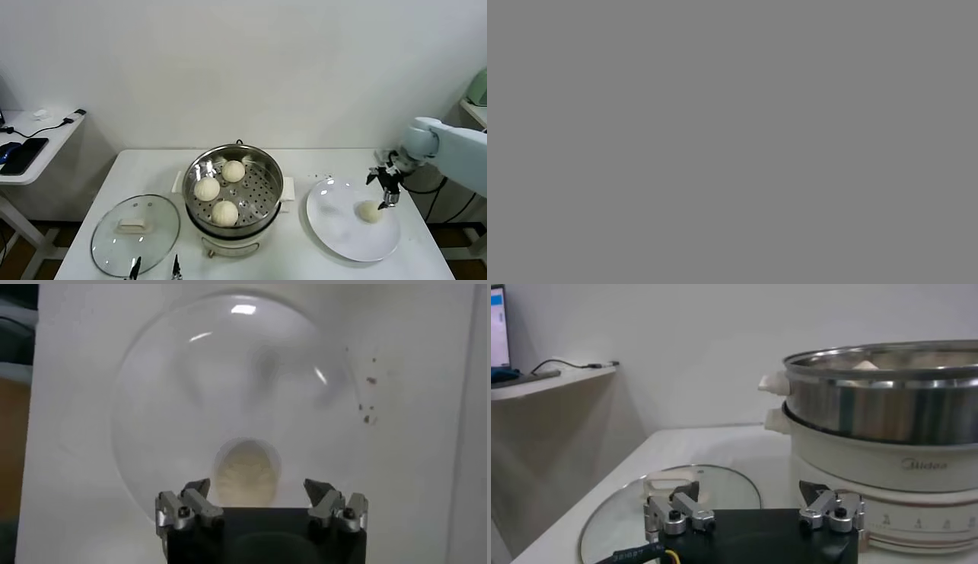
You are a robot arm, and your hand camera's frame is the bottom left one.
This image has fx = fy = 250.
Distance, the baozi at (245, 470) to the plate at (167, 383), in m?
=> 0.151 metres
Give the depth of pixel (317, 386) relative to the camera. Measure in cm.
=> Close to 33.1 centimetres.
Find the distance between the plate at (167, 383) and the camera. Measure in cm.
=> Roughly 31.2 centimetres.
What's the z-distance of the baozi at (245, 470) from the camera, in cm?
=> 33.3 centimetres or so.
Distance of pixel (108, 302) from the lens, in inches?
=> It's 12.1 inches away.
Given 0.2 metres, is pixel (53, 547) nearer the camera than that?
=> no
